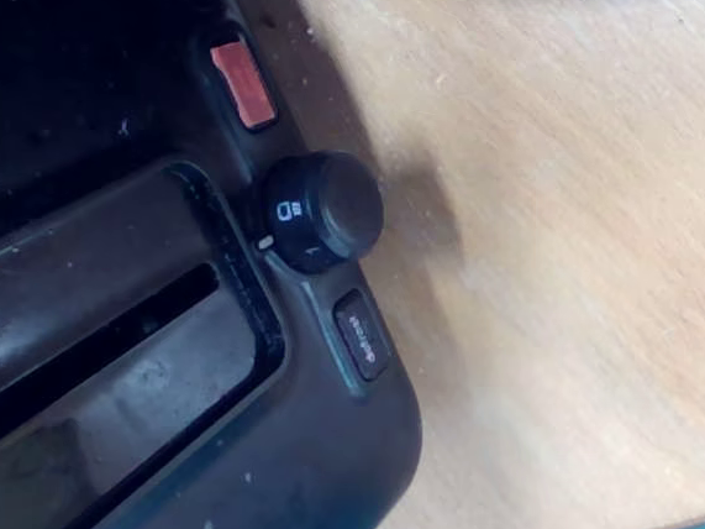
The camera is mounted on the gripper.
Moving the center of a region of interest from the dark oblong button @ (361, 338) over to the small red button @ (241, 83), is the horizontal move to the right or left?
Left.
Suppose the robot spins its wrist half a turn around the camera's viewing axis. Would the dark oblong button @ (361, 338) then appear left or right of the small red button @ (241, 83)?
Left.
